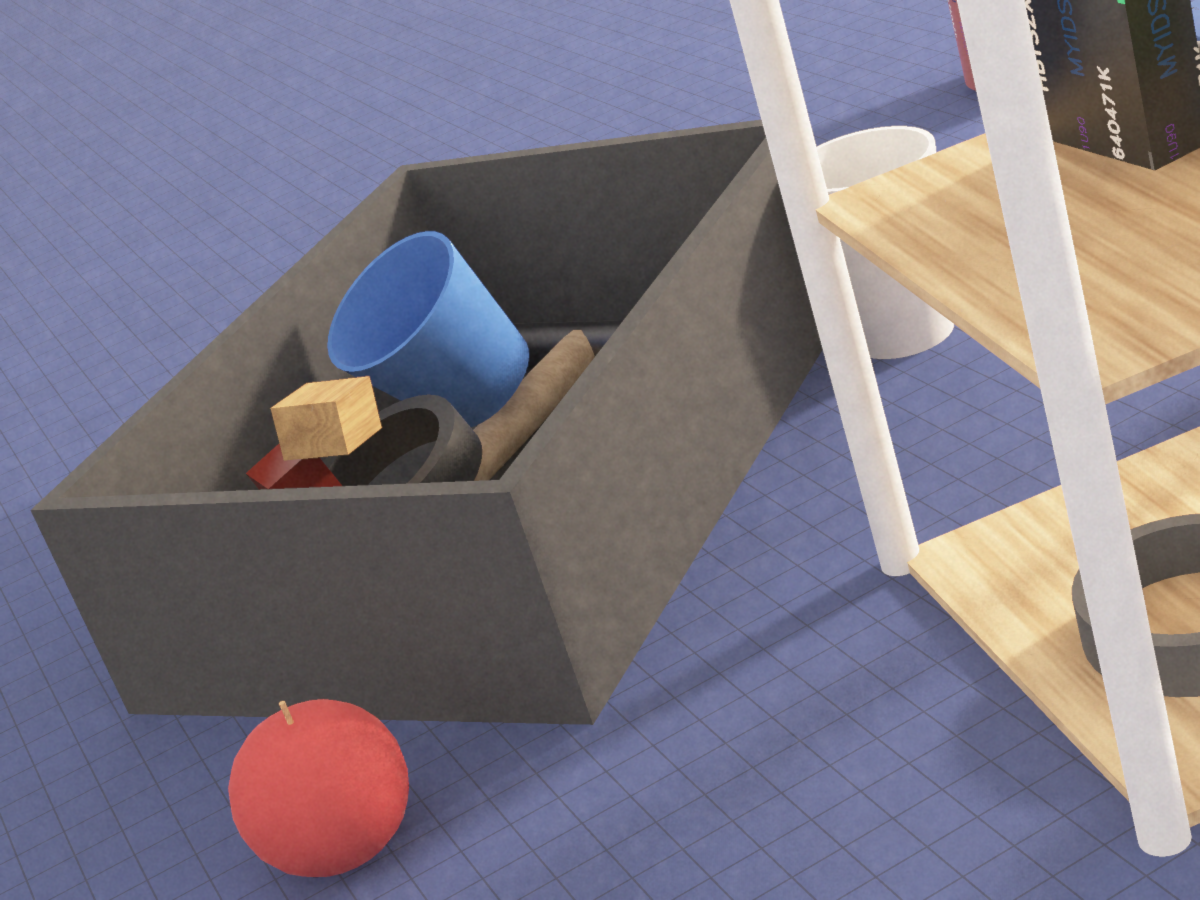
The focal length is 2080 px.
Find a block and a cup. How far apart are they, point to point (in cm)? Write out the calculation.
Block: pixel (326, 418), depth ≈ 99.3 cm
Cup: pixel (447, 343), depth ≈ 108.2 cm
Difference across the image ≈ 6.5 cm
Depth difference = 108.2 − 99.3 = 8.9 cm
Distance = √(difference across the image² + depth difference²) = √(6.5² + 8.9²) = 11.0 cm
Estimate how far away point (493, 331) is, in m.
1.11
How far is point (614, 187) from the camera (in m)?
1.19
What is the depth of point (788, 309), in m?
1.11
